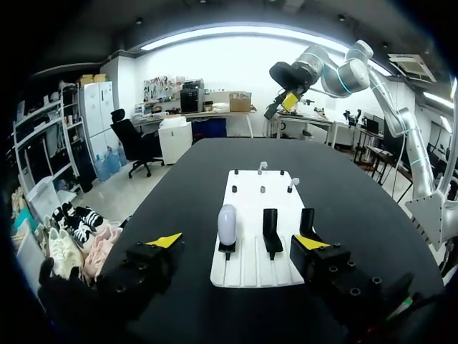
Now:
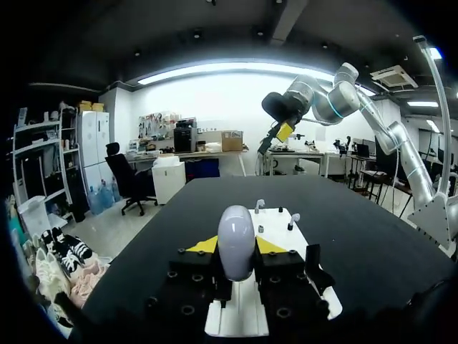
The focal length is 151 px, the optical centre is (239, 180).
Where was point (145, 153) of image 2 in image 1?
[151, 116]
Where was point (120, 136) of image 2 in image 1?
[125, 102]
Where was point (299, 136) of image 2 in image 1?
[309, 102]
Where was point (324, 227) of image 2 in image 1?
[321, 194]
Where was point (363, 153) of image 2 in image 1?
[373, 128]
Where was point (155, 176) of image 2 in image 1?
[162, 137]
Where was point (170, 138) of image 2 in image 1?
[176, 99]
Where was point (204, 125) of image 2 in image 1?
[211, 86]
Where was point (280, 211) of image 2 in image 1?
[282, 174]
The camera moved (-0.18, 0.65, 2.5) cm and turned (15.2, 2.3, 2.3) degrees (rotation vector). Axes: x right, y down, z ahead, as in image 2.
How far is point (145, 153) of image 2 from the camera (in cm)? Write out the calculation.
In image 1: (151, 116)
Lens distortion: too large to triangulate
Estimated depth ≈ 262.3 cm
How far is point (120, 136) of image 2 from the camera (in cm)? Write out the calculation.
In image 1: (125, 102)
Lens distortion: too large to triangulate
Estimated depth ≈ 256.7 cm
